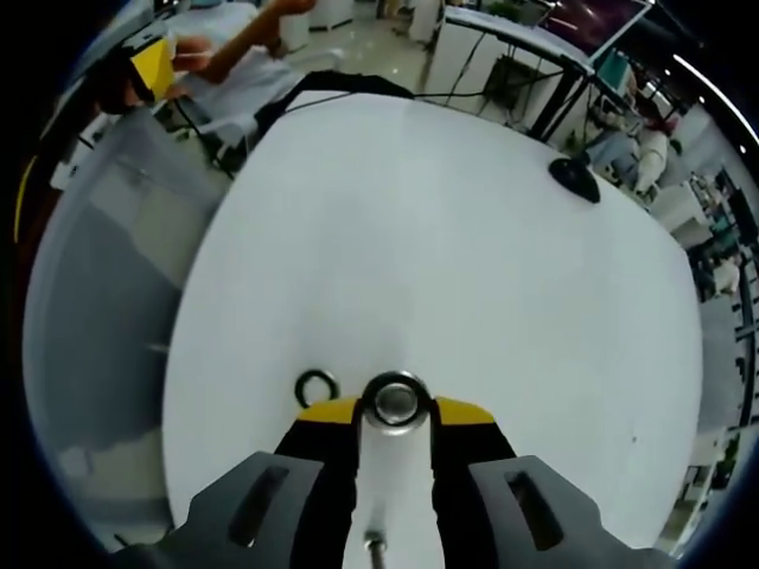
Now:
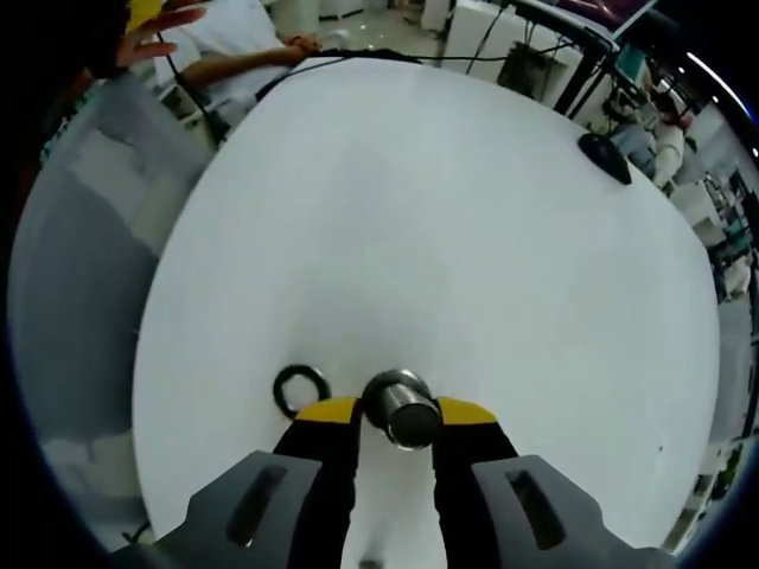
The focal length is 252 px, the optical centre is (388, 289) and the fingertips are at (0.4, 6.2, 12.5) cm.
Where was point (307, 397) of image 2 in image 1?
[321, 394]
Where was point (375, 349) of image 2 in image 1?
[378, 355]
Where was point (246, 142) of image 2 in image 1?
[255, 179]
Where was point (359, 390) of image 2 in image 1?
[361, 391]
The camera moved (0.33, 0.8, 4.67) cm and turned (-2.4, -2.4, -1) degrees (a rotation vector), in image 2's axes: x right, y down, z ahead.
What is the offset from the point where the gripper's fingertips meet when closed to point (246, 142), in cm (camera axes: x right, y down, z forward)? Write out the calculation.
In image 1: (255, 179)
Lens distortion: too large to triangulate
Estimated depth ≈ 18.5 cm
Right of the camera ≈ -13.8 cm
Down from the camera ≈ -14.3 cm
From the fingertips = (right, down, depth) - fingertips = (-13.8, -14.3, 18.5) - (0.4, 6.2, 12.5) = (-14.2, -20.5, 6.0) cm
Between the fingers? no
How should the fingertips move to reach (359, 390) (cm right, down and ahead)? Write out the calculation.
In image 1: (361, 391)
Lens distortion: too large to triangulate
Estimated depth ≈ 13.4 cm
Right of the camera ≈ -1.6 cm
Down from the camera ≈ 5.7 cm
From the fingertips = (right, down, depth) - fingertips = (-1.6, 5.7, 13.4) - (0.4, 6.2, 12.5) = (-2.0, -0.5, 0.9) cm
Between the fingers? maybe
